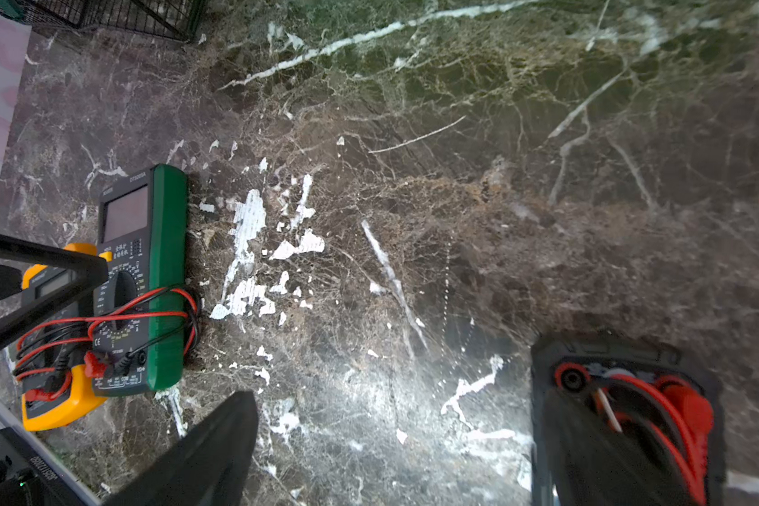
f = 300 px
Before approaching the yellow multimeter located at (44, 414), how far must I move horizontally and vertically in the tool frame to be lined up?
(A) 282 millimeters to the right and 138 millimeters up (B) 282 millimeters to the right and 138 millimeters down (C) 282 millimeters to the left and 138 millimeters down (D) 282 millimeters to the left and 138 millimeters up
(C) 282 millimeters to the left and 138 millimeters down
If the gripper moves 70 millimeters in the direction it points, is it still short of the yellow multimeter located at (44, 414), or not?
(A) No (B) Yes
(B) Yes
